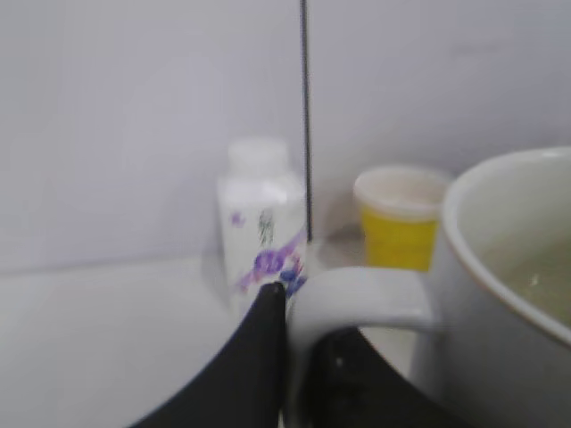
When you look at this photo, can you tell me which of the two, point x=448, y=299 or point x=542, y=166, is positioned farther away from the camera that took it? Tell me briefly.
As for point x=448, y=299 and point x=542, y=166, the farther away is point x=542, y=166.
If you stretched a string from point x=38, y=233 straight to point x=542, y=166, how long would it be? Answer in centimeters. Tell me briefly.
Between point x=38, y=233 and point x=542, y=166, the distance is 35.6 cm.
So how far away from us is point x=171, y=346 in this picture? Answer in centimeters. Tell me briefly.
From where the picture was taken, point x=171, y=346 is about 28.6 cm away.
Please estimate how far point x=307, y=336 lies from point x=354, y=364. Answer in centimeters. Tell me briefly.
Going straight from point x=307, y=336 to point x=354, y=364 covers 1.7 cm.
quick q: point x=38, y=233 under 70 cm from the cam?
yes
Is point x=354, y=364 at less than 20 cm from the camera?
yes
